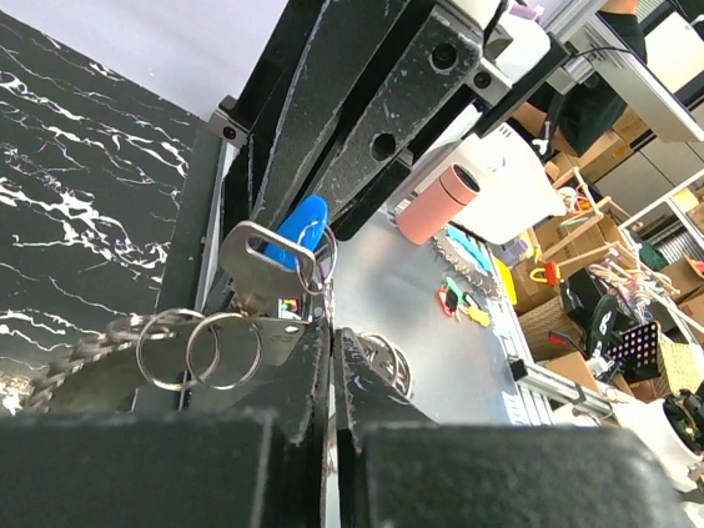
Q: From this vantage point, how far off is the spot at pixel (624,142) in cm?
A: 426.1 cm
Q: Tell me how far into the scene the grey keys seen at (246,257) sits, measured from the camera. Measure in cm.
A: 14.8 cm
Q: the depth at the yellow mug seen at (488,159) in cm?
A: I can't spot any yellow mug.
